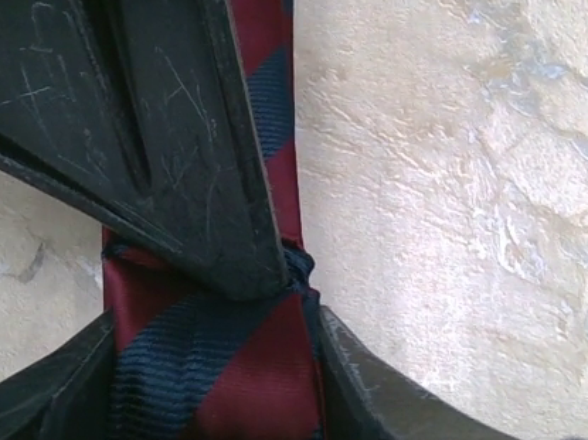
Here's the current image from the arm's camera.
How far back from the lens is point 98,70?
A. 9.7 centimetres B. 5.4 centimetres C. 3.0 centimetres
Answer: A
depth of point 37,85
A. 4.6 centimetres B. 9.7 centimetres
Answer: B
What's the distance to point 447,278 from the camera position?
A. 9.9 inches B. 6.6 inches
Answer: B
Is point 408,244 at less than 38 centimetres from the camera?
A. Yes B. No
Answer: A
